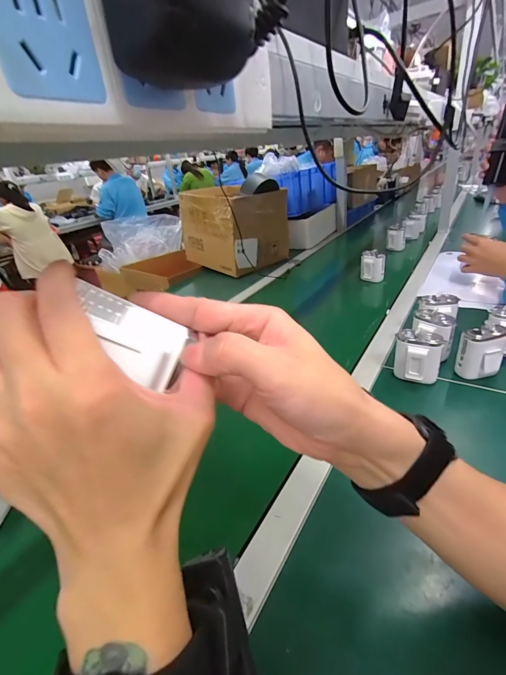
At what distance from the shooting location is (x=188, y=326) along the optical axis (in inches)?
7.85

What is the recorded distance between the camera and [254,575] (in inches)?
12.92

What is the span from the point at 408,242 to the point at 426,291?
22.25 inches

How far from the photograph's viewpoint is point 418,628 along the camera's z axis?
295 mm

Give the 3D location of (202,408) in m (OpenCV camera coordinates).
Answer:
(-0.027, 0.038, 0.172)

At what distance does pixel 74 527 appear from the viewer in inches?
5.64

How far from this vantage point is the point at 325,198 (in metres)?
1.490

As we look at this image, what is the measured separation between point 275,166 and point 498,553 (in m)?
1.281

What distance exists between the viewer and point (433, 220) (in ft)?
5.635

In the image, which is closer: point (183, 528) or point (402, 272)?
point (183, 528)

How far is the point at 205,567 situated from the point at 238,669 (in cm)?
4.8

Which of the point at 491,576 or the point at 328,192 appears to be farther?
the point at 328,192

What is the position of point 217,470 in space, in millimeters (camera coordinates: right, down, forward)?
(-43, 161, 394)

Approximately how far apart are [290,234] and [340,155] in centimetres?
45.6

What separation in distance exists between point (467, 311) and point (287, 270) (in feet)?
1.919

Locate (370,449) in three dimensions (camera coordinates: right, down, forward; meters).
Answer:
(0.068, 0.065, 0.187)

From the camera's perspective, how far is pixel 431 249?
1.181 m

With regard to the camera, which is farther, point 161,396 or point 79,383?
point 161,396

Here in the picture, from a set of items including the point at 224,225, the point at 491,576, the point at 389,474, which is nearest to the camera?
the point at 389,474

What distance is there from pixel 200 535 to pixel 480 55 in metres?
2.917

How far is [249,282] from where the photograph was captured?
1.159 meters

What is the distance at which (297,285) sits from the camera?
1.305 m

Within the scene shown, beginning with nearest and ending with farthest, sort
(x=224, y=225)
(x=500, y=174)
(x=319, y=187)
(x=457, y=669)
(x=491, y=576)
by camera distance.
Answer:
(x=491, y=576) < (x=457, y=669) < (x=500, y=174) < (x=224, y=225) < (x=319, y=187)
